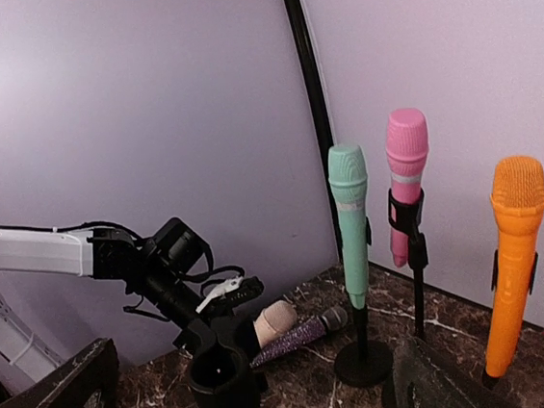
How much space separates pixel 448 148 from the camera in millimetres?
572

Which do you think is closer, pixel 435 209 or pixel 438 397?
pixel 438 397

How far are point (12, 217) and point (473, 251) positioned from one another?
928 millimetres

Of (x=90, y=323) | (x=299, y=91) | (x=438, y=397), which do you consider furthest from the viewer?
(x=299, y=91)

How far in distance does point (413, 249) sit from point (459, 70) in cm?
36.3

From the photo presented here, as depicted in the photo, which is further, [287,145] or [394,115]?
[287,145]

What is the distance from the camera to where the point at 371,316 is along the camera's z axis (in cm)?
66.3

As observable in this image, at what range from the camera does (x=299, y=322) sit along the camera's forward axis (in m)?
0.703

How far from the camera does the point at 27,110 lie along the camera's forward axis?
0.494 meters

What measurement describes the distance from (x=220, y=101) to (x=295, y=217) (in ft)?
1.171

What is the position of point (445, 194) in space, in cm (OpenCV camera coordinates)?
(35.5, -1.7, 61.3)

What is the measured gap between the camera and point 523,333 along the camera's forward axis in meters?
0.469

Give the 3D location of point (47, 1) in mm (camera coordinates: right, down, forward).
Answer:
(-445, -405, 464)

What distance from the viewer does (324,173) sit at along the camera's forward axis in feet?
2.960

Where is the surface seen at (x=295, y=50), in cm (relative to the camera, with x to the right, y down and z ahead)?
(6.3, -39.5, 78.9)

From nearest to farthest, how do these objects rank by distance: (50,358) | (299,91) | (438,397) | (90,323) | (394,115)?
(438,397)
(394,115)
(50,358)
(90,323)
(299,91)

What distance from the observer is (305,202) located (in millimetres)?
880

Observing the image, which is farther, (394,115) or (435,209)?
(435,209)

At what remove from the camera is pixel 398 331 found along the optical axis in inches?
23.49

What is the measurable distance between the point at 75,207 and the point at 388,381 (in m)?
0.664

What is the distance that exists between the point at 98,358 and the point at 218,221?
679mm

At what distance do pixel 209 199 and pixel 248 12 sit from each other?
0.463 metres

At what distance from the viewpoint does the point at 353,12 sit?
62.6cm
